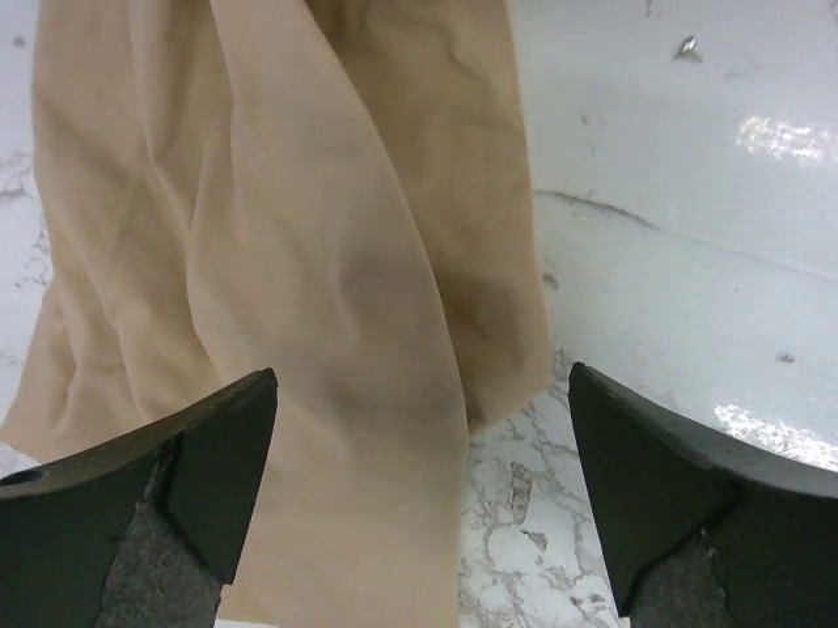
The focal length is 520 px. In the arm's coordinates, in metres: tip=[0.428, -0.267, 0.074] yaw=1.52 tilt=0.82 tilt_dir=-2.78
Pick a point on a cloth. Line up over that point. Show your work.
Cloth: pixel (283, 183)
Going straight down, the gripper lands at: (478, 345)
Error right in the picture ≈ -0.072 m
Error up in the picture ≈ 0.062 m
Picture right, in the arm's axes = (cos(yaw), sin(yaw)) = (cos(1.52), sin(1.52)) = (0.051, 0.999)
Picture up, in the arm's axes = (-sin(yaw), cos(yaw)) = (-0.999, 0.051)
Move = error right × picture right + error up × picture up = -0.072 × (0.051, 0.999) + 0.062 × (-0.999, 0.051) = (-0.066, -0.069) m
Goal = tip + move = (0.428, -0.267) + (-0.066, -0.069) = (0.362, -0.336) m
Length of the move = √((-0.066)² + (-0.069)²) = 0.095 m
Lined up to begin with (within 0.02 m)? 0.095 ≥ 0.02, so no
